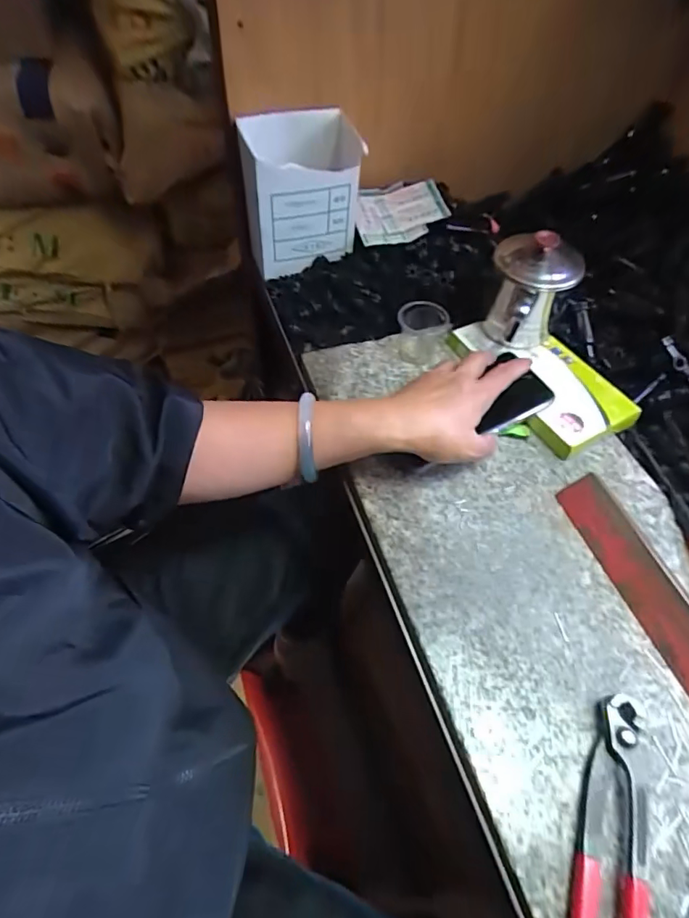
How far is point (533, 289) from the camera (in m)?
0.44
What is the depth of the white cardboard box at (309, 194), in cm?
55.8
